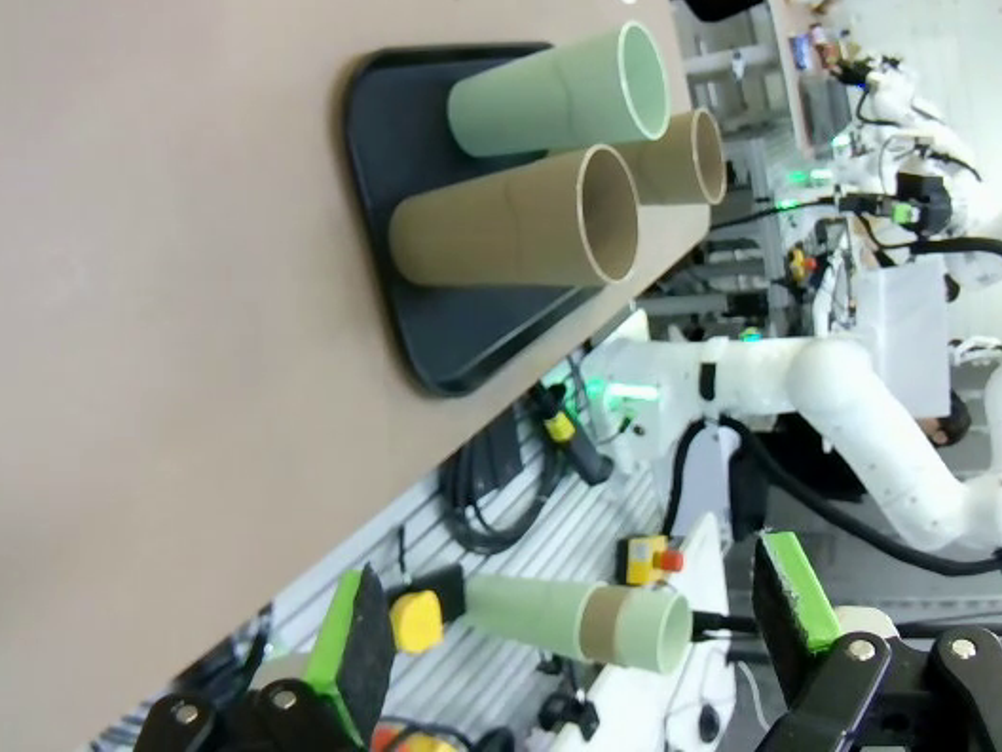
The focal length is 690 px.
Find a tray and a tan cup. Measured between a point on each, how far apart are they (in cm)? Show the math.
Tray: at (456, 333), depth ≈ 53.5 cm
Tan cup: at (549, 221), depth ≈ 39.5 cm
Difference across the image ≈ 9.8 cm
Depth difference = 53.5 - 39.5 = 14.0 cm
Total distance = √(difference across the image² + depth difference²) = √(9.8² + 14.0²) = 17.1 cm
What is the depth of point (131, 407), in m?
0.310
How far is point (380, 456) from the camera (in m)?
0.461
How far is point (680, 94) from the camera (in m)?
1.009
